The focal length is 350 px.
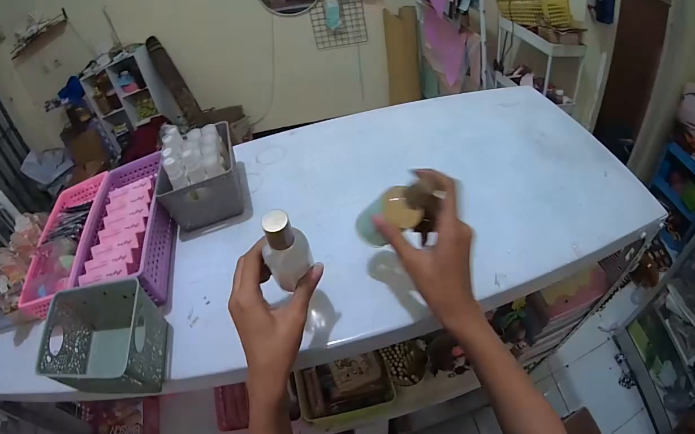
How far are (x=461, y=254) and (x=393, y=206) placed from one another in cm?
6.9

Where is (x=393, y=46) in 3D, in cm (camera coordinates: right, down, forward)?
(30.8, -109.7, 204.2)

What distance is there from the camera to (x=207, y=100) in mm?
2181

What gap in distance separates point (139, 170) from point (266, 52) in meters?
1.807

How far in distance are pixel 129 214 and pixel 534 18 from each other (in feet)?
4.184

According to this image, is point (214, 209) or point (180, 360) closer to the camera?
point (180, 360)

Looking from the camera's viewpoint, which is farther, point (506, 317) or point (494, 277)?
point (506, 317)

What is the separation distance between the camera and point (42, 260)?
1.154 ft

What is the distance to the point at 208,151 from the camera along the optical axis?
0.420m

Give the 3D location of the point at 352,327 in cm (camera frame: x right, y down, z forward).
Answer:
(0.5, 10.7, 32.9)

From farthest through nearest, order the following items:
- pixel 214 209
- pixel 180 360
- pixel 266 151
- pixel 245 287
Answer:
pixel 266 151 > pixel 214 209 > pixel 180 360 > pixel 245 287

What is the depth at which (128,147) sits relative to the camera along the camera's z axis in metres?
2.010

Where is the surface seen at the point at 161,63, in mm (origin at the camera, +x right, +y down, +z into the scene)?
(-1180, -1011, 1866)

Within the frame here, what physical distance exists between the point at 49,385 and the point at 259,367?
302mm

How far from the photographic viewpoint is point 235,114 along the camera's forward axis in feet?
6.952

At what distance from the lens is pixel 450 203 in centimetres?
26.7

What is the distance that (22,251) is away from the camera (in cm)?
37.8

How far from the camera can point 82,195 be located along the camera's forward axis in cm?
46.8

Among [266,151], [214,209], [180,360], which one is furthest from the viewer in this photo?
[266,151]

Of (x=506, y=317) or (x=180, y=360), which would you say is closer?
(x=180, y=360)

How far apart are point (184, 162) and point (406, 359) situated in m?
0.484

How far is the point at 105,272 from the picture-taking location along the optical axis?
1.041 ft

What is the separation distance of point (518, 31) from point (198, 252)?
50.18 inches
